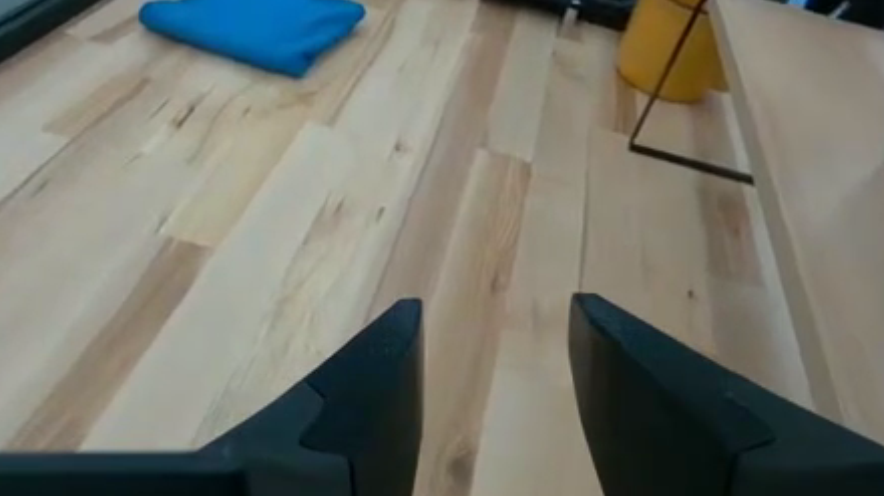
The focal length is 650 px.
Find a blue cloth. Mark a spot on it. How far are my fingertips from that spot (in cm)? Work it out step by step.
Where the fingertips would meet: at (494, 325), depth: about 11.0 cm
Blue cloth: at (254, 23), depth: about 56.5 cm
Forward = object depth - fingertip depth = 56.5 - 11.0 = 45.5 cm
Right of the fingertips: about -16.7 cm
Down from the fingertips: about -18.3 cm
Straight-line distance = sqrt(forward^2 + right^2 + down^2) = sqrt(45.5^2 + (-16.7)^2 + (-18.3)^2) = 51.8 cm
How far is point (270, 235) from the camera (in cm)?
40.5
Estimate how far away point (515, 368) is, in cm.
36.7
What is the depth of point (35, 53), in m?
0.497
